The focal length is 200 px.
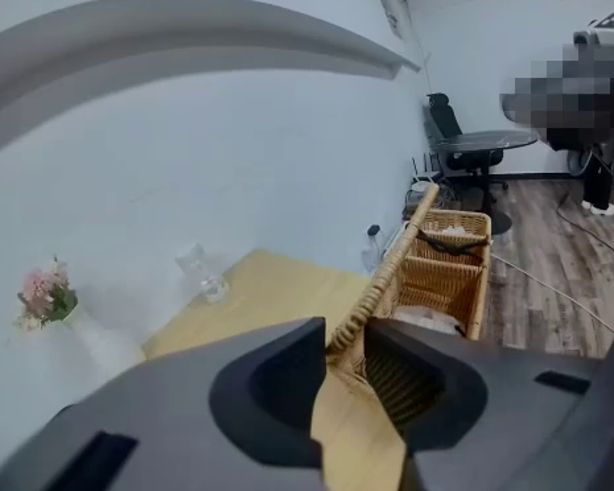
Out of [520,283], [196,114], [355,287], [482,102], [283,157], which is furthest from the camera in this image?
[482,102]

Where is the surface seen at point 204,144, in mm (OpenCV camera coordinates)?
(-303, -278, 505)

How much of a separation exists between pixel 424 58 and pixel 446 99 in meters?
0.561

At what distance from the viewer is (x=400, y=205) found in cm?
147.1

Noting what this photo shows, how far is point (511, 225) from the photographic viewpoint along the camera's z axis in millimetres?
1136

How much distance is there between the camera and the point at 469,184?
1664mm

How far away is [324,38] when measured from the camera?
667 mm

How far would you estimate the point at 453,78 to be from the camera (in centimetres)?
132.4

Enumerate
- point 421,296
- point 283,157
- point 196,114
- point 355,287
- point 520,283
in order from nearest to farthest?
point 421,296 → point 355,287 → point 196,114 → point 283,157 → point 520,283

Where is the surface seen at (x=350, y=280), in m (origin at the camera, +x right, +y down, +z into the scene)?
(0.087, 0.073, 0.398)

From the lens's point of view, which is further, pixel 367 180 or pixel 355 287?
pixel 367 180

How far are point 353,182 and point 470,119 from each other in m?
1.919

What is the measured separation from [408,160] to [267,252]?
162.2 centimetres

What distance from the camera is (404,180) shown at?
151.1cm

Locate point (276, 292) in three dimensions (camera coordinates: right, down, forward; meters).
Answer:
(-0.069, 0.106, 0.450)

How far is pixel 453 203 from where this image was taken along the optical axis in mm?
1414

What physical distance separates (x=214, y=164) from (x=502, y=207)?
89.46 inches

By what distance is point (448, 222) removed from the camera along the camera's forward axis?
0.978 ft

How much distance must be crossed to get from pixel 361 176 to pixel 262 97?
0.675m

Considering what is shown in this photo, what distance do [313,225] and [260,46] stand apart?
0.748 m

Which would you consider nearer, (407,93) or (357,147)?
(357,147)

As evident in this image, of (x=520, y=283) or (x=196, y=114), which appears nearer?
(x=196, y=114)

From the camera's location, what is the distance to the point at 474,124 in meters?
1.472
